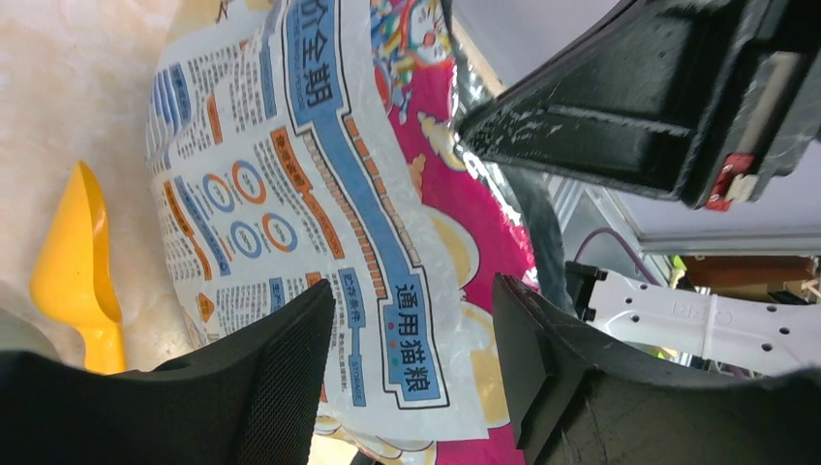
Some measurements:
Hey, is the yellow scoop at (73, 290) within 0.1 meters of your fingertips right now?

Nope.

